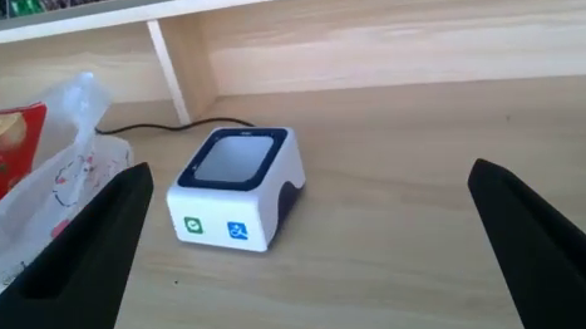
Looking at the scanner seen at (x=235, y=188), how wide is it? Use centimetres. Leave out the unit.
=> 13.0
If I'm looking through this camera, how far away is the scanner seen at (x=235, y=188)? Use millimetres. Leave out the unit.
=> 357
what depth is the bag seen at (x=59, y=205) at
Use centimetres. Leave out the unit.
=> 40.6
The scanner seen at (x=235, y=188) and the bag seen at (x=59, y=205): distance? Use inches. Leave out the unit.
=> 7.4
